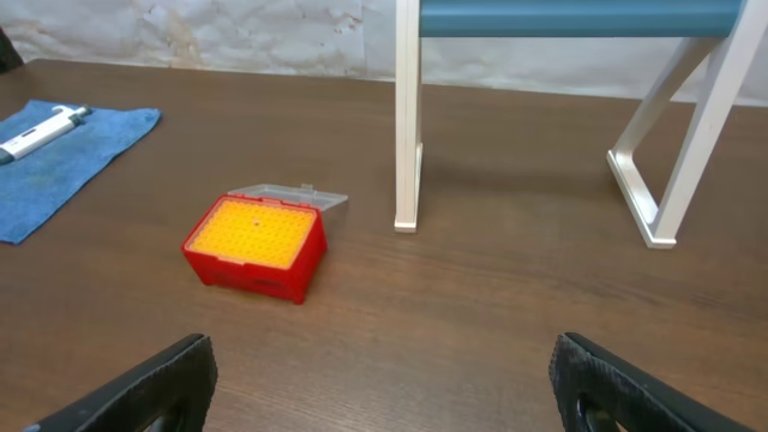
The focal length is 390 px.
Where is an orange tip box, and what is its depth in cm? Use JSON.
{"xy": [255, 247], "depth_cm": 38.7}
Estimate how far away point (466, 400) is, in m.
0.329
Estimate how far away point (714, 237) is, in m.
0.436
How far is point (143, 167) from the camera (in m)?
0.587
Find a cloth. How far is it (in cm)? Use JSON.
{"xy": [43, 178], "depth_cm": 57.9}
